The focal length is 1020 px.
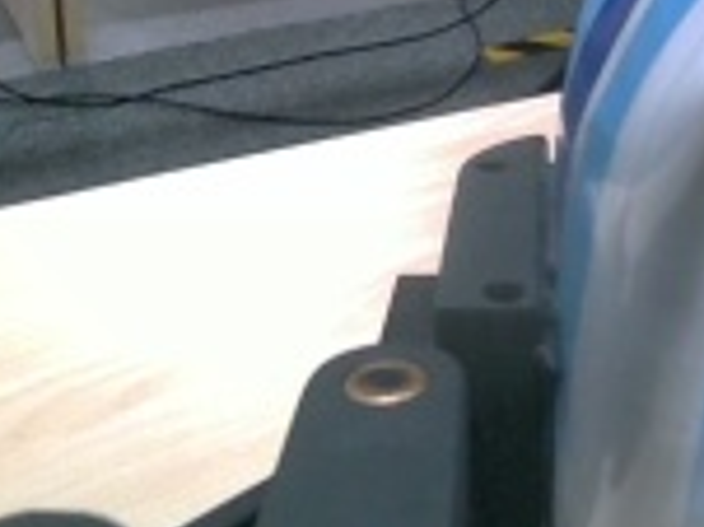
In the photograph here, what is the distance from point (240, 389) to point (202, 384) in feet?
0.044

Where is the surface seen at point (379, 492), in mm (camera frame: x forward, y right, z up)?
(64, 2, -14)

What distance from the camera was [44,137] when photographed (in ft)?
4.757

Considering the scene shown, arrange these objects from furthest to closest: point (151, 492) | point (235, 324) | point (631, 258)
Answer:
1. point (235, 324)
2. point (151, 492)
3. point (631, 258)

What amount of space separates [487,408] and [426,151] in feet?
1.389

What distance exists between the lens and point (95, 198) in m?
0.453

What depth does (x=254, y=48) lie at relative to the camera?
1692 millimetres

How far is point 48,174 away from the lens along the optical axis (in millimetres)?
1396

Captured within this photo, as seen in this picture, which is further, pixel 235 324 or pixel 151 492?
pixel 235 324

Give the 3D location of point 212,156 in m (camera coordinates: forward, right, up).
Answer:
(1.463, -0.189, 0.152)

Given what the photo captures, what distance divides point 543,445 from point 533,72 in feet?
5.728

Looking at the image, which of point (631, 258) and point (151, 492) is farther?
point (151, 492)

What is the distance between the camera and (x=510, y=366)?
0.260 feet

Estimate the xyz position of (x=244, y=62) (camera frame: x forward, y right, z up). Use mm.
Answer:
(1658, -167, 324)

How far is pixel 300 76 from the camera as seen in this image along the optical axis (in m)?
1.654

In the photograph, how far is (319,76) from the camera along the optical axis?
1661 millimetres

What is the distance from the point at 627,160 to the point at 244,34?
5.579 feet

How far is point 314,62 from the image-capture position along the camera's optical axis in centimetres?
168.9

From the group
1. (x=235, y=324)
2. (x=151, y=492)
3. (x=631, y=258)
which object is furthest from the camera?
(x=235, y=324)

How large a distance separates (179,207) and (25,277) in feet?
0.224

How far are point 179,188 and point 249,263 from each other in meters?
0.054

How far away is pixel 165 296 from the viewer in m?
0.417
